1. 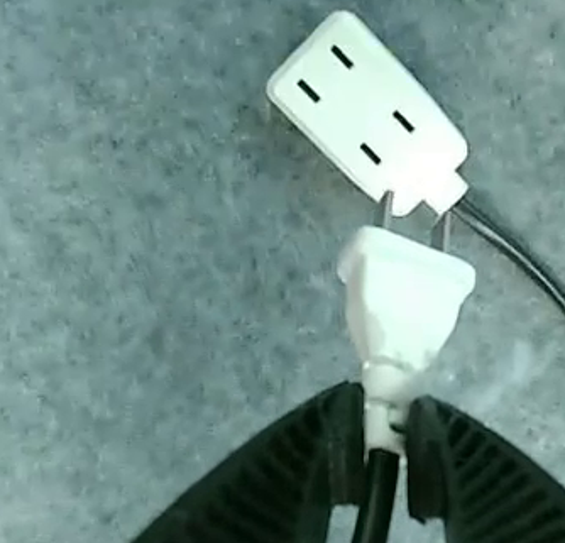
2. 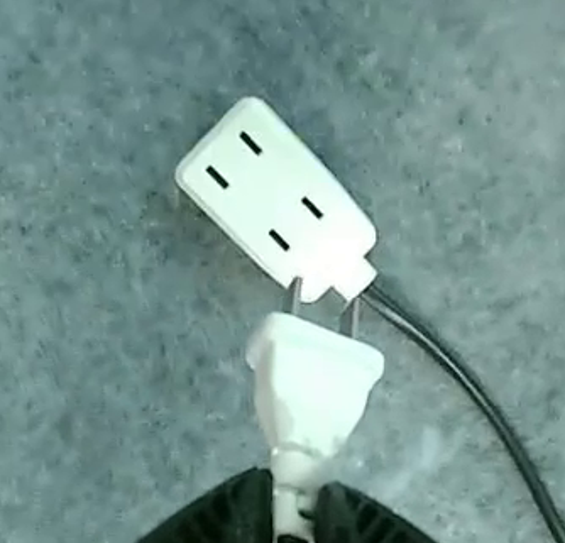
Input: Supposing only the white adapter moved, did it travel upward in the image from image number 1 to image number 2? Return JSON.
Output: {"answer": "no"}
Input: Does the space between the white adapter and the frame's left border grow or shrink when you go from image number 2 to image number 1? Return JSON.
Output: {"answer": "grow"}
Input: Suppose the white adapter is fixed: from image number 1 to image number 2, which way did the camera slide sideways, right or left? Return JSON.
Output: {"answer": "right"}
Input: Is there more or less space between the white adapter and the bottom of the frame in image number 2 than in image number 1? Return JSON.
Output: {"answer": "less"}
